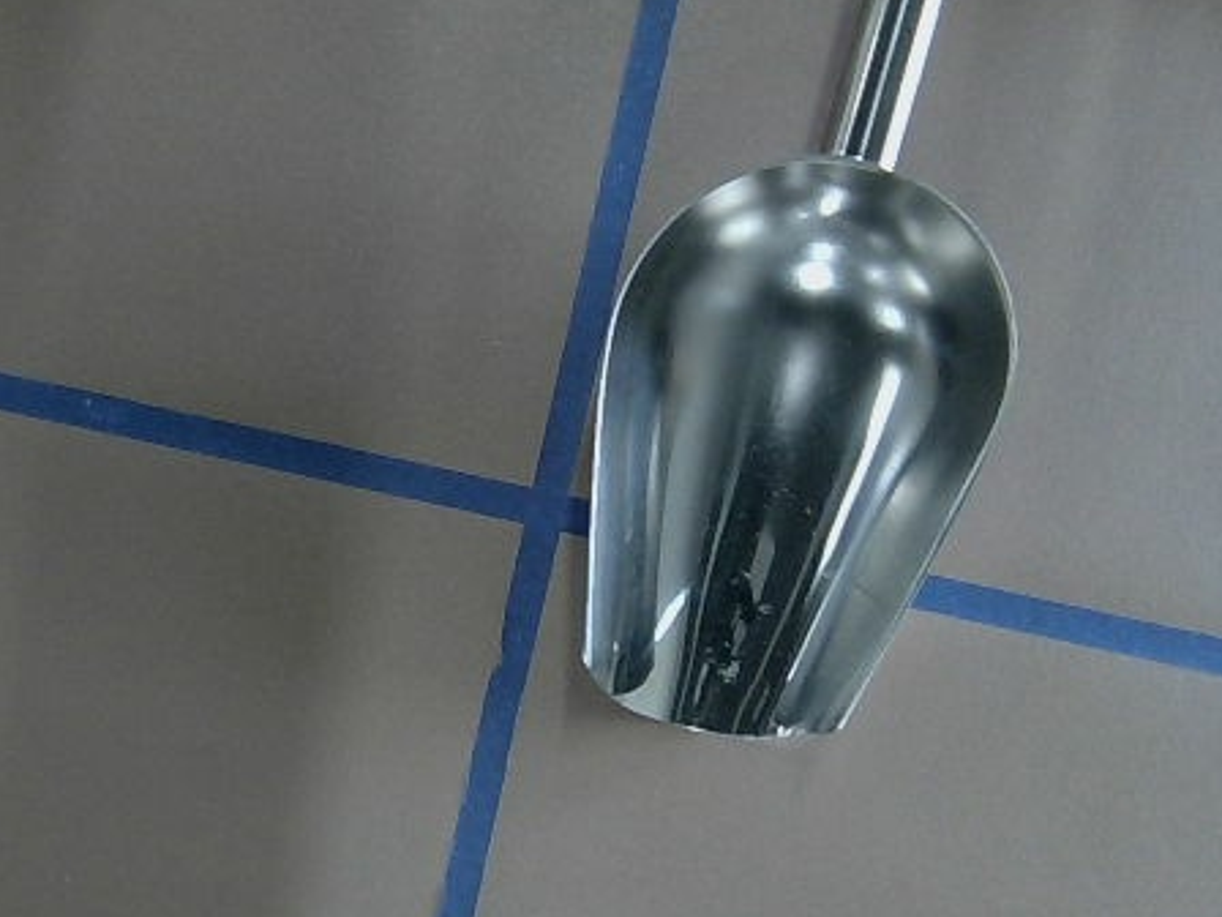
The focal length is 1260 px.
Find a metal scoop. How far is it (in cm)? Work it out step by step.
Location: (814, 337)
Edges: (669, 721), (937, 17)
Apparent span = sqrt((937 - 669)^2 + (721 - 17)^2) = 753 px
True span ≈ 17.8 cm
Depth = focal length * true span / apparent span = 1260 * 17.8 / 753 = 29.8 cm
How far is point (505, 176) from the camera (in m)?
0.334
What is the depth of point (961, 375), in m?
0.296
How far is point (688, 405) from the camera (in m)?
0.310
